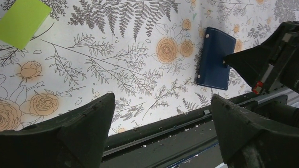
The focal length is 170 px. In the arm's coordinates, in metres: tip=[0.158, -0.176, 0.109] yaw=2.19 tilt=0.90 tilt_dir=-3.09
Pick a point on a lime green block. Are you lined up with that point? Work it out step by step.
Lime green block: at (21, 18)
Going straight down, the gripper lands at: (120, 79)
Gap right in the image ≈ -0.097 m
Gap up in the image ≈ 0.069 m
Image right, in the arm's axes = (cos(yaw), sin(yaw)) = (cos(2.19), sin(2.19)) = (-0.580, 0.814)
Image up, in the arm's axes = (-sin(yaw), cos(yaw)) = (-0.814, -0.580)
Move = gap right × image right + gap up × image up = -0.097 × (-0.580, 0.814) + 0.069 × (-0.814, -0.580) = (0.000, -0.119) m
Goal = tip + move = (0.158, -0.176) + (0.000, -0.119) = (0.158, -0.295) m
Distance to move = √(0.000² + (-0.119)²) = 0.119 m
Lined up (within 0.02 m)? 0.119 ≥ 0.02, so no
